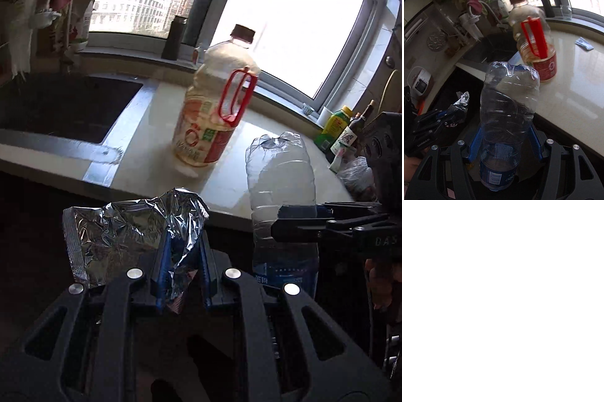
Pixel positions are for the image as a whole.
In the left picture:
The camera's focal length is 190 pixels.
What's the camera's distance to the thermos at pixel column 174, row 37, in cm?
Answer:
49.4 centimetres
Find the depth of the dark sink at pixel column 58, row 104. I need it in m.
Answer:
0.335 metres
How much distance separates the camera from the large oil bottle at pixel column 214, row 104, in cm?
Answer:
25.0 centimetres
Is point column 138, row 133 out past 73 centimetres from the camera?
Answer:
Nope
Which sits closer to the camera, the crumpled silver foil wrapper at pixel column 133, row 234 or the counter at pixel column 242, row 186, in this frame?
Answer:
The crumpled silver foil wrapper
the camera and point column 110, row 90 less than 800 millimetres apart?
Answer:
Yep
